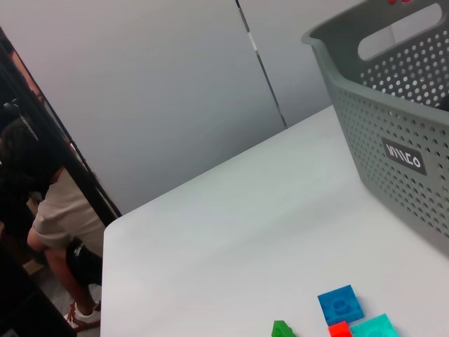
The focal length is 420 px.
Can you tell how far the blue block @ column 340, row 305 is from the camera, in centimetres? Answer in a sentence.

From where the picture was taken, the blue block @ column 340, row 305 is about 37.1 centimetres away.

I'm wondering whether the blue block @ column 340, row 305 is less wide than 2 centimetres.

no

